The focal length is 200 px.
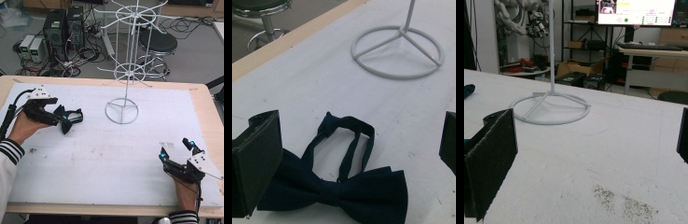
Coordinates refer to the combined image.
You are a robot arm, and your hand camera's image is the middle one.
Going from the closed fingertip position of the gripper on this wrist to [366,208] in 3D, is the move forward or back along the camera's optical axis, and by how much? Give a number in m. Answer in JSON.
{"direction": "forward", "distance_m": 0.040}

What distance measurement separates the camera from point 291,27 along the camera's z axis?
5.304 ft

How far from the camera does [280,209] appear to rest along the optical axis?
162 mm

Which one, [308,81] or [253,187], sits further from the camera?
[308,81]

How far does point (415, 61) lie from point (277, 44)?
0.24 meters

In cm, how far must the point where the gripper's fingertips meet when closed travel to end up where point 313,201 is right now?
8.3

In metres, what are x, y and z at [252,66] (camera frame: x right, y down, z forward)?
(-0.152, -0.075, 0.331)

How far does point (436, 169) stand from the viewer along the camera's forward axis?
0.631ft

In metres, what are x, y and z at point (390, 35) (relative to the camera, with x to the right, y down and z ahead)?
(0.078, -0.131, 0.344)

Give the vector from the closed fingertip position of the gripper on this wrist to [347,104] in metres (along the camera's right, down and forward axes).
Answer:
(-0.004, -0.016, 0.133)

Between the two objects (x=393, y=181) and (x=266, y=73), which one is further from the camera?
(x=266, y=73)

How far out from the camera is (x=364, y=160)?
197mm

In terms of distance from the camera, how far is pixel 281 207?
162mm

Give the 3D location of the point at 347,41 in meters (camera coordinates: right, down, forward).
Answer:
(0.005, -0.117, 0.335)

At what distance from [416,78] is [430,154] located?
0.11 meters

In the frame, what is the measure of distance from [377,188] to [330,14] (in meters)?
0.40

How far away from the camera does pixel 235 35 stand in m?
1.58

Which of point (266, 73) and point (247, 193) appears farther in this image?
point (266, 73)

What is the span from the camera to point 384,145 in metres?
0.21

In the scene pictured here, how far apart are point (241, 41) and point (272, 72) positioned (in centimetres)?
148.8

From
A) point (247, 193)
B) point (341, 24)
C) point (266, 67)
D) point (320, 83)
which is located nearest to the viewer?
point (247, 193)

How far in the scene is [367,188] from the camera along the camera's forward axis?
0.504 feet

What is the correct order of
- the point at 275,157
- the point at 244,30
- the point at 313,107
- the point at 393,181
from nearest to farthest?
the point at 275,157 < the point at 393,181 < the point at 313,107 < the point at 244,30

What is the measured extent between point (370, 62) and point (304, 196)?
0.21 meters

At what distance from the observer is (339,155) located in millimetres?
204

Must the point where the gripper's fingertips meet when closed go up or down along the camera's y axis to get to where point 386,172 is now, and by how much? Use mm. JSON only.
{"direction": "down", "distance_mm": 39}

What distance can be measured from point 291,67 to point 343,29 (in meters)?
0.13
